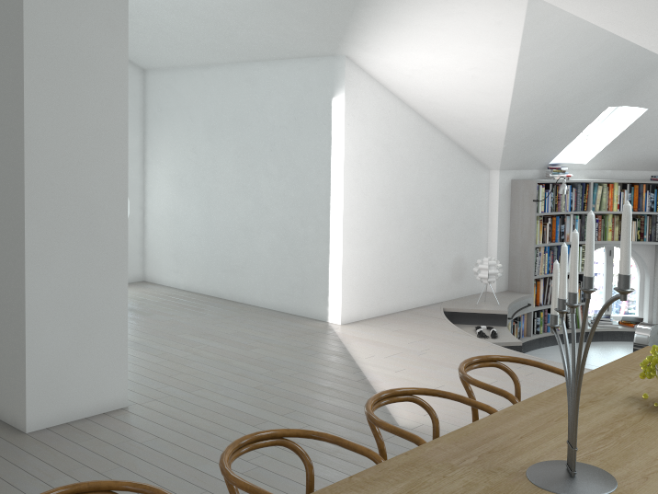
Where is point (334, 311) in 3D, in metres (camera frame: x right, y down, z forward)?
(0.06, 0.63, 8.07)

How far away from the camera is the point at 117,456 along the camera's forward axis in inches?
185

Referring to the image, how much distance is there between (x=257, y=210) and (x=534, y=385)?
3.77 meters

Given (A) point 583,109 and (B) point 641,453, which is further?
(A) point 583,109

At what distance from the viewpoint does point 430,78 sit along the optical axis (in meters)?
7.63

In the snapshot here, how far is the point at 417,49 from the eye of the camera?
709cm

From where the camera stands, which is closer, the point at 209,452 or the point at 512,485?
the point at 512,485

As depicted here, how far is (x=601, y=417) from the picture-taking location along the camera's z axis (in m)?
3.02

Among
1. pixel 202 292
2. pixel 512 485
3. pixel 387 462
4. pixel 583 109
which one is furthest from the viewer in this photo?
pixel 202 292

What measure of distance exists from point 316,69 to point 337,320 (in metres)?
2.48

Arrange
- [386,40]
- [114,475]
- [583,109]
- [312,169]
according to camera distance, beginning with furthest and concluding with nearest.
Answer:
[583,109] > [312,169] > [386,40] > [114,475]

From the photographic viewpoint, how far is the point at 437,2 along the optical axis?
618 centimetres

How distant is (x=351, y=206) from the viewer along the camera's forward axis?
7971mm

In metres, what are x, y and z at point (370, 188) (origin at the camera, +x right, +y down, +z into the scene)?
(0.42, -0.59, 8.16)

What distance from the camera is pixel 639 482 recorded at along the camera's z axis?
2452 mm

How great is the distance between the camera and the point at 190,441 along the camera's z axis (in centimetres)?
495

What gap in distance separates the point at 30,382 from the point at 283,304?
149 inches

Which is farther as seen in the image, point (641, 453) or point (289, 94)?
point (289, 94)

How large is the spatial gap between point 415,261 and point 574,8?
3.73 metres

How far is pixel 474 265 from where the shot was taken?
9157 mm

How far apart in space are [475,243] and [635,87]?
8.22ft

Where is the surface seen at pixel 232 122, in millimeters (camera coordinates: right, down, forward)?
(-1054, -1363, 8905)

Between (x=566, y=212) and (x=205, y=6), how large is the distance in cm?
510
